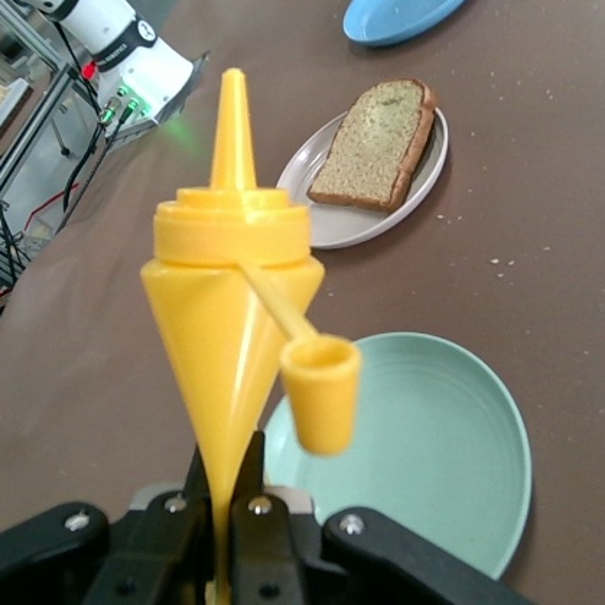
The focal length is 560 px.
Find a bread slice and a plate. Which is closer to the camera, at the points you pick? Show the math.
Bread slice: pixel (381, 136), depth ~ 55.6 cm
Plate: pixel (436, 459), depth ~ 36.6 cm
Depths: 36.6 < 55.6
Closer: plate
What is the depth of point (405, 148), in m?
0.527
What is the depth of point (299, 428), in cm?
11.0
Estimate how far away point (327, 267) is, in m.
0.541
